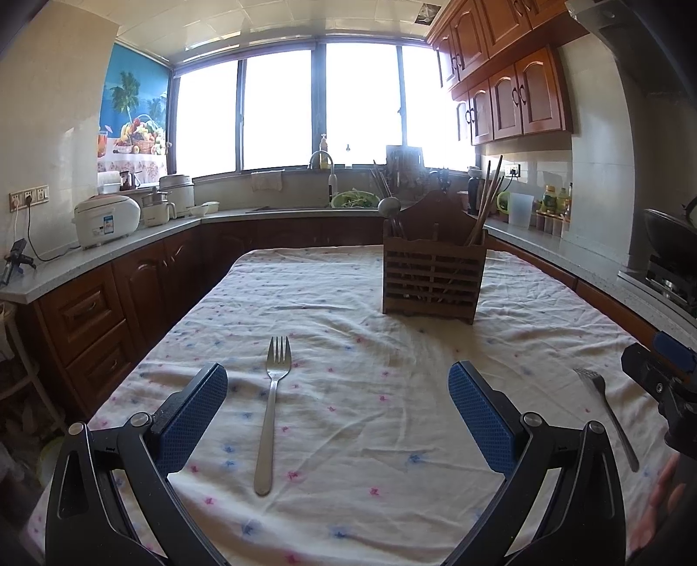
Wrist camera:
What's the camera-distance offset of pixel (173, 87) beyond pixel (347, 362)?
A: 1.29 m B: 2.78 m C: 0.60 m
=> A
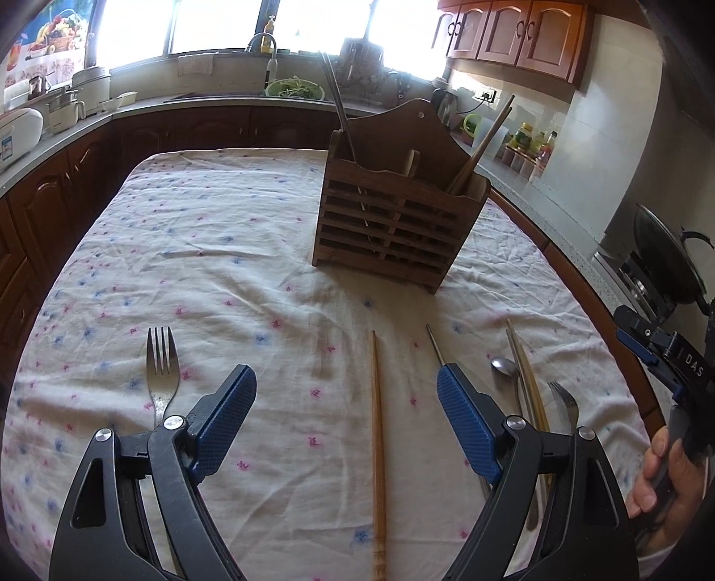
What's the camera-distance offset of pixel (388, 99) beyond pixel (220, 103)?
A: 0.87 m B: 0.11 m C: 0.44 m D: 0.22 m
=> C
